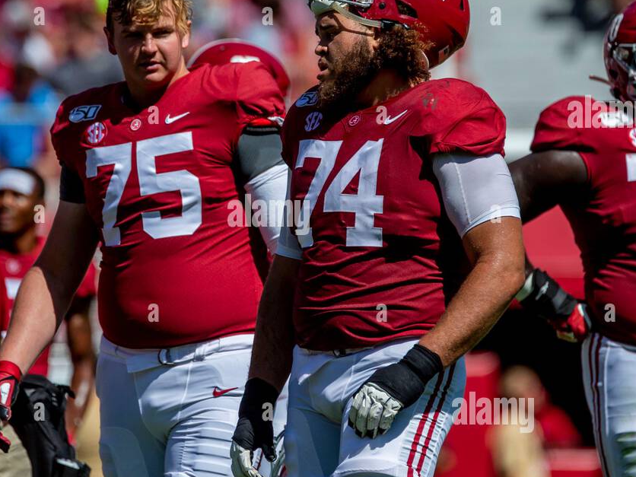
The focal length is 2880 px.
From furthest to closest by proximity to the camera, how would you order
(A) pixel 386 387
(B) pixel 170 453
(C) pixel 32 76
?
(C) pixel 32 76 > (B) pixel 170 453 > (A) pixel 386 387

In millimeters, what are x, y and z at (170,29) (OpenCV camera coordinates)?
(-447, -632, 8684)

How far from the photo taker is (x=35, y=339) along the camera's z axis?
860 cm

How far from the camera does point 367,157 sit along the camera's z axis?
7020 millimetres

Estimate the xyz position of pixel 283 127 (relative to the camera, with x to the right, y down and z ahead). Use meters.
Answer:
(-0.09, -0.30, 7.71)

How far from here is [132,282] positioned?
28.2ft

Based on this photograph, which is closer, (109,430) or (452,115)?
(452,115)

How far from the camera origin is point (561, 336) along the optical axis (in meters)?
9.99

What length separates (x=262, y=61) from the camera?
36.3 ft

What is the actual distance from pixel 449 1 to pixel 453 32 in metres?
0.10

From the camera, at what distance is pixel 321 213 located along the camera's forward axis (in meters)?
7.15

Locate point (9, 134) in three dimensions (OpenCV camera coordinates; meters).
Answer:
(-2.00, -0.67, 18.58)

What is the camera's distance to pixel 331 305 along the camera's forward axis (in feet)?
23.2

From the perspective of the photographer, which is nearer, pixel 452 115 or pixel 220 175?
pixel 452 115

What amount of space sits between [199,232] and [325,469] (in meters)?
1.72

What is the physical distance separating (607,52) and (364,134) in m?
3.22

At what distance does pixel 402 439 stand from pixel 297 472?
0.40 metres

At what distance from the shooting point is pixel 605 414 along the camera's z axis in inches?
381

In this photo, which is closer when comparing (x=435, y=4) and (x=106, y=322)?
(x=435, y=4)

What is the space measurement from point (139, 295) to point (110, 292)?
183mm

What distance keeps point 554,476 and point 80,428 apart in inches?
119

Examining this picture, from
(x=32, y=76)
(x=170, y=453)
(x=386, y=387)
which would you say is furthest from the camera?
(x=32, y=76)

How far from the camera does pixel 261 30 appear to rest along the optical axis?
879 inches
